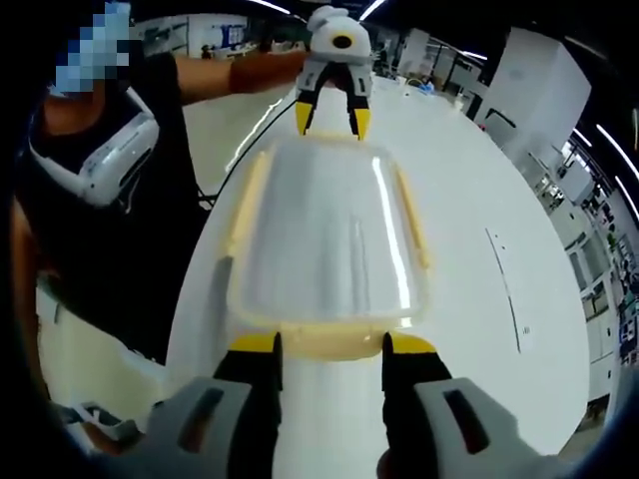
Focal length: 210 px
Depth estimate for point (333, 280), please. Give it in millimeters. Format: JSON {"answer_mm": 250}
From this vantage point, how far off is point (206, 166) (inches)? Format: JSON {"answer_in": 61.7}
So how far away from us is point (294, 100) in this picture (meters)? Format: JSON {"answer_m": 0.633}
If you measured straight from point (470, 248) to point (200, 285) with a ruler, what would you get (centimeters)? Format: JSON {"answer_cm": 46.9}
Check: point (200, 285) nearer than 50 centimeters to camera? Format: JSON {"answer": true}
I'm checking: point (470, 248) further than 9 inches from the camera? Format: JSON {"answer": true}
